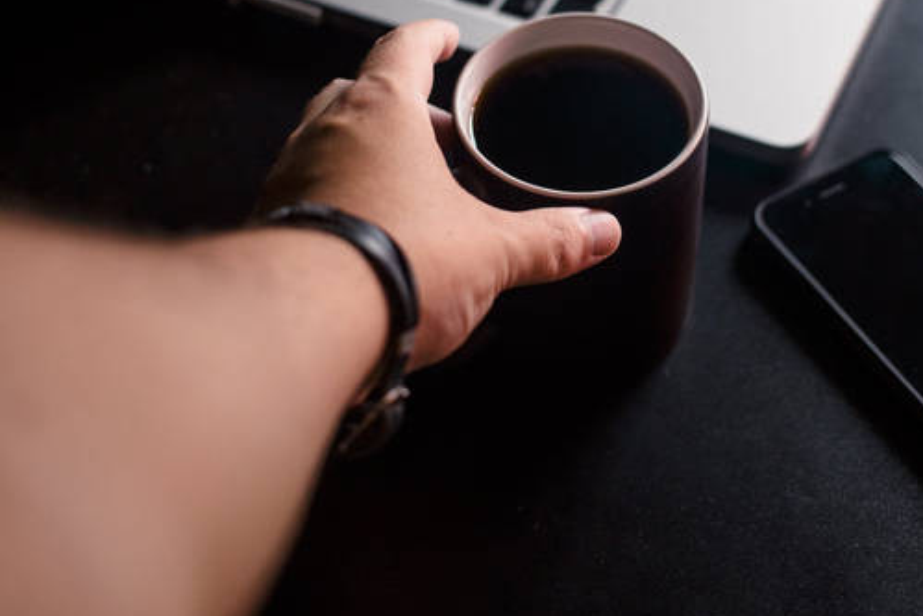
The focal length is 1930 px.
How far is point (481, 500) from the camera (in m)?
0.691
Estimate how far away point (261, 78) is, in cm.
83.5
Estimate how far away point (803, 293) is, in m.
0.731
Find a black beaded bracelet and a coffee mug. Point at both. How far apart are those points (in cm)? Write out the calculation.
Black beaded bracelet: pixel (404, 320), depth ~ 58.5 cm
Coffee mug: pixel (602, 161), depth ~ 66.1 cm
Difference in the image plane ~ 7.7 cm
Depth difference = 66.1 - 58.5 = 7.6 cm
Total distance = sqrt(difference in the image plane**2 + depth difference**2) = sqrt(7.7**2 + 7.6**2) = 10.8 cm
